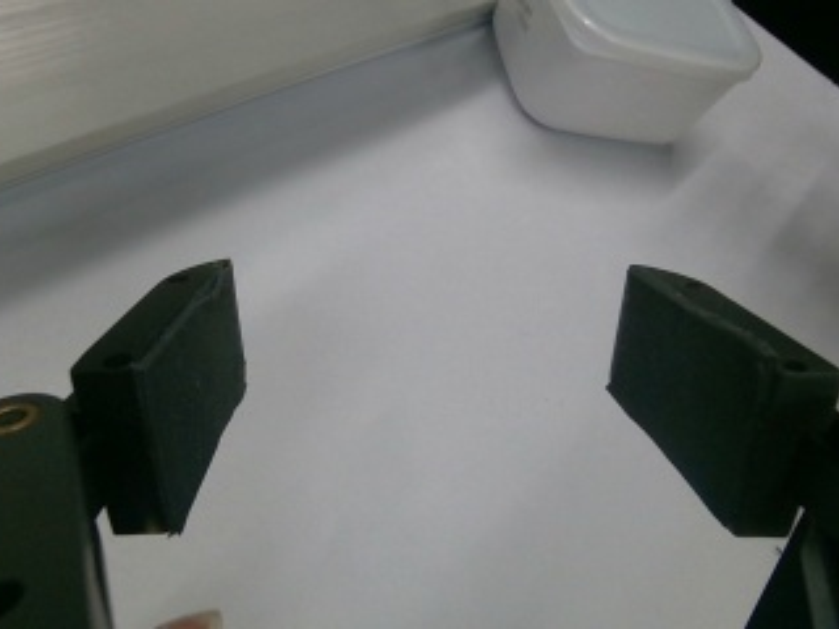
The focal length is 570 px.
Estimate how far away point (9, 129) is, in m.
0.202
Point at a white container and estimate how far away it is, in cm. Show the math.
Pixel: (625, 58)
Edge pixels: (507, 72), (753, 72)
Size in pixels = 753 - 507 = 246 px
Real size ≈ 12.6 cm
Distance from the camera = focal length · real size / size in pixels = 570 · 12.6 / 246 = 29.2 cm
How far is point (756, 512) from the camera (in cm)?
7.7
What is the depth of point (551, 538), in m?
0.204
